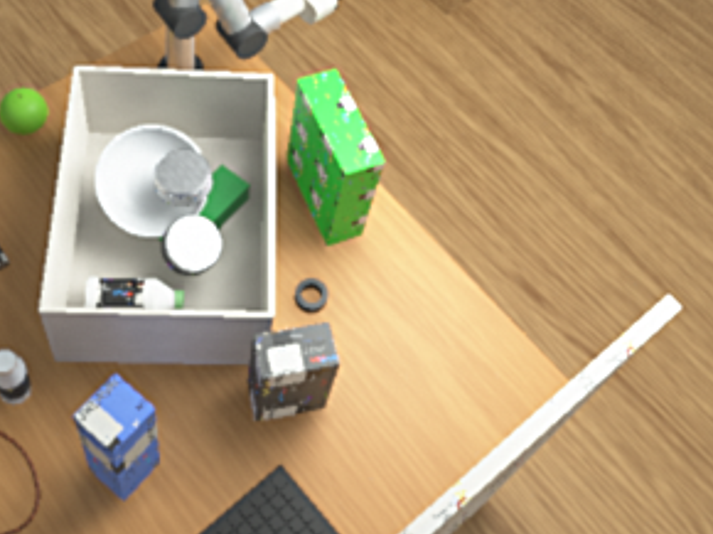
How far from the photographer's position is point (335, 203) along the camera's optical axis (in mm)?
1406

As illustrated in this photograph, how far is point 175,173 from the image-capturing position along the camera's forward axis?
138.8 centimetres

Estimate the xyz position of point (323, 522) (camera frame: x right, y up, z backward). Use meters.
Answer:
(-0.045, -0.334, -1.312)

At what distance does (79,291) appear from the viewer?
55.81 inches

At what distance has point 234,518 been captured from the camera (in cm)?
129.4

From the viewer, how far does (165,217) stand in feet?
4.728

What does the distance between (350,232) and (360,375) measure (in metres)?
0.224

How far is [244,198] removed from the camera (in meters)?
1.507

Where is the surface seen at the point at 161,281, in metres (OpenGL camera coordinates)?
(-0.295, -0.022, -1.444)

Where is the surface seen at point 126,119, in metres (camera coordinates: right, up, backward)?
(-0.371, 0.237, -1.516)

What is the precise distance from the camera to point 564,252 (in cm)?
231.1

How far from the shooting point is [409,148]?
2.384 meters

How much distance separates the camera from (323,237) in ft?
4.980
